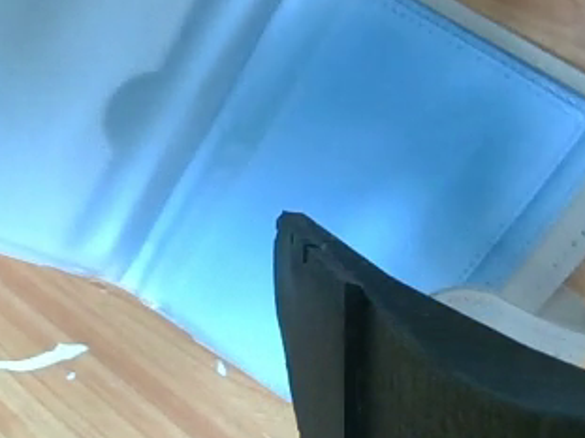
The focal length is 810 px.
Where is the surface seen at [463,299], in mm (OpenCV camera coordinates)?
(35, 17, 187)

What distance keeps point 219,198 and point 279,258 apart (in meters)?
0.054

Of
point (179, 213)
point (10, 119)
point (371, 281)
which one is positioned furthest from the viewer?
point (179, 213)

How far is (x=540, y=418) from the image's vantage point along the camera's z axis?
0.060 meters

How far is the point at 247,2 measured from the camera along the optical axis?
0.176 metres

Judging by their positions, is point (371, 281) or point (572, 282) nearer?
point (371, 281)

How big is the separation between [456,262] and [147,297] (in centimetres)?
7.7

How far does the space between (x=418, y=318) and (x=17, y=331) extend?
0.160 m

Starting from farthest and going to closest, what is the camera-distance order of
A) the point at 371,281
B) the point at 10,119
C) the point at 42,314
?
the point at 42,314
the point at 10,119
the point at 371,281

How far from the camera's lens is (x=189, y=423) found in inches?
8.94

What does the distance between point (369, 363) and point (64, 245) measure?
0.125m

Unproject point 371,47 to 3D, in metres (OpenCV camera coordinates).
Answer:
(0.016, -0.037, 0.177)

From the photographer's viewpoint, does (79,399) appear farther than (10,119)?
Yes

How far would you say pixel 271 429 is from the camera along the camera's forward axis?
0.729ft

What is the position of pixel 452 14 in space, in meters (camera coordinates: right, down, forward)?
(0.032, -0.043, 0.173)

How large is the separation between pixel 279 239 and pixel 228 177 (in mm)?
51

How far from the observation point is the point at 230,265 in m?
0.202

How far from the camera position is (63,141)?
184 millimetres

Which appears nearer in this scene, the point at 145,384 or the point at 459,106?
the point at 459,106

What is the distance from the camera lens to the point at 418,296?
0.109 metres

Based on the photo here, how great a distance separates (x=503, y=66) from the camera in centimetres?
17.5

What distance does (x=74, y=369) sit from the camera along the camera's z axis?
229 mm

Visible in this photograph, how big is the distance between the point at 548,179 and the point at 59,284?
0.125 metres
